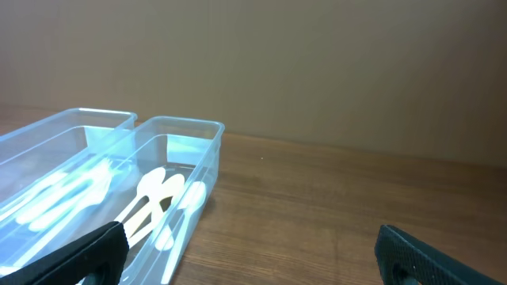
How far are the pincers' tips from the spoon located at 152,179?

359 millimeters

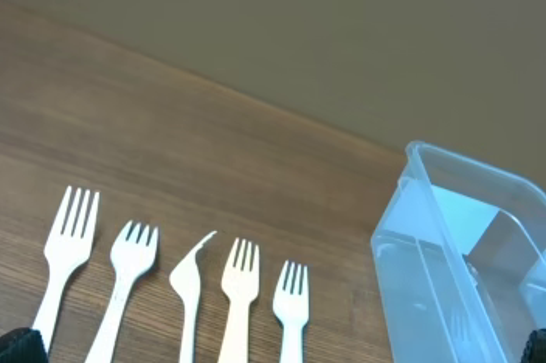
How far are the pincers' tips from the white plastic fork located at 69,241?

268 millimeters

